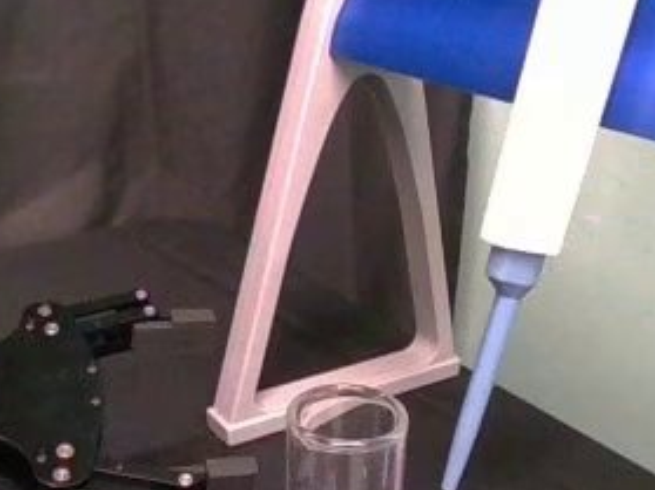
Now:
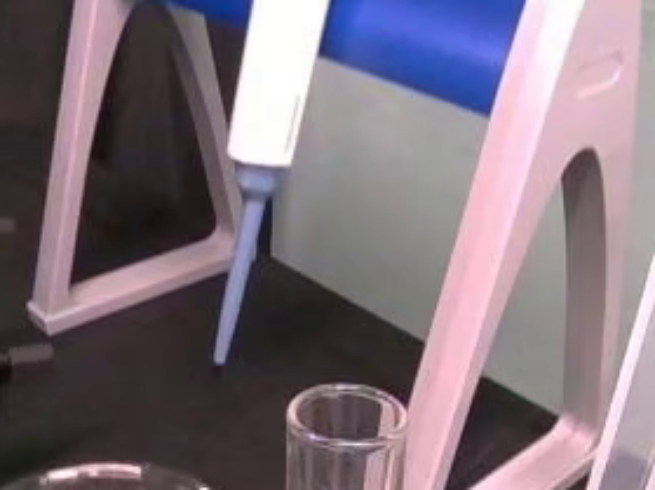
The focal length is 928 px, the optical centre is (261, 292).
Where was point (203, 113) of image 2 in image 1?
[413, 207]
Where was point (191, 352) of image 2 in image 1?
hidden
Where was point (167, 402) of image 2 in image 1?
out of view
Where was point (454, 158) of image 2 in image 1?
out of view
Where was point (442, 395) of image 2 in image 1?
out of view
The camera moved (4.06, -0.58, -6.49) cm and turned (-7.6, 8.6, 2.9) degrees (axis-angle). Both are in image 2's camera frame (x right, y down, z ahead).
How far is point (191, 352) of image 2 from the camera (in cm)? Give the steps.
In image 1: hidden, so can't triangulate
Depth by eye ≈ 56.8 cm
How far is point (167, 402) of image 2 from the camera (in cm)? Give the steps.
In image 1: out of view, so can't triangulate
Depth by eye ≈ 52.8 cm
